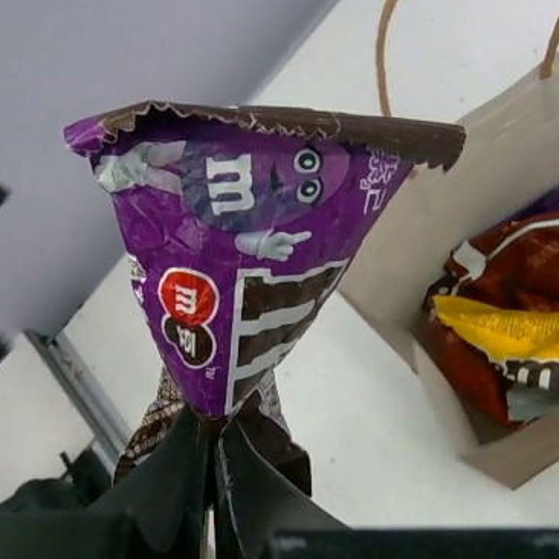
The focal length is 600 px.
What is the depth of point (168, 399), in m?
0.134
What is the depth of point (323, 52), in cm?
66.2
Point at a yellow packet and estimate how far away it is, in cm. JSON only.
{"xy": [542, 350], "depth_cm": 31.9}
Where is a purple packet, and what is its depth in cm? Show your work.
Location: (248, 205)
Edge pixels: (132, 278), (463, 132)
Apparent span = √((463 − 132)² + (278 − 132)²) = 362 px
Actual span ≈ 6.3 cm
Distance from the camera = focal length × actual span ÷ apparent span = 600 × 6.3 ÷ 362 = 10.4 cm
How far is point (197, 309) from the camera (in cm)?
10.7
